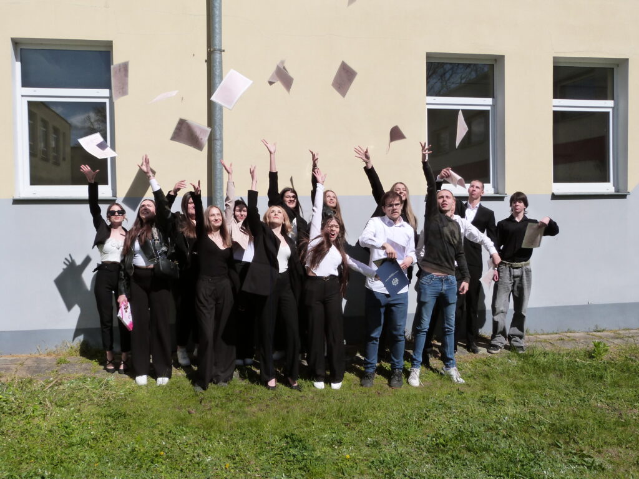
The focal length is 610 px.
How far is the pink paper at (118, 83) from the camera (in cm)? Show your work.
Endpoints: (119, 62), (119, 98)
Real span: about 30.0 cm
Apparent span = 98 - 62 = 36 px
Distance = focal length * real span / apparent span = 610 * 30.0 / 36 = 508.3 cm
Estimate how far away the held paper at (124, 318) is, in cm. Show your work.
Endpoints: (124, 302), (128, 330)
Real span: about 27.7 cm
Apparent span = sqrt((128 - 124)^2 + (330 - 302)^2) = 28 px
Distance = focal length * real span / apparent span = 610 * 27.7 / 28 = 603.5 cm
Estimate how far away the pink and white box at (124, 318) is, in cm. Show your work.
Endpoints: (125, 301), (129, 331)
Real span: about 28.1 cm
Apparent span = sqrt((129 - 125)^2 + (331 - 301)^2) = 30 px
Distance = focal length * real span / apparent span = 610 * 28.1 / 30 = 571.4 cm
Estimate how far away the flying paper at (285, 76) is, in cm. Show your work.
Endpoints: (276, 66), (291, 88)
Real span: about 27.5 cm
Apparent span = sqrt((291 - 276)^2 + (88 - 66)^2) = 27 px
Distance = focal length * real span / apparent span = 610 * 27.5 / 27 = 621.3 cm
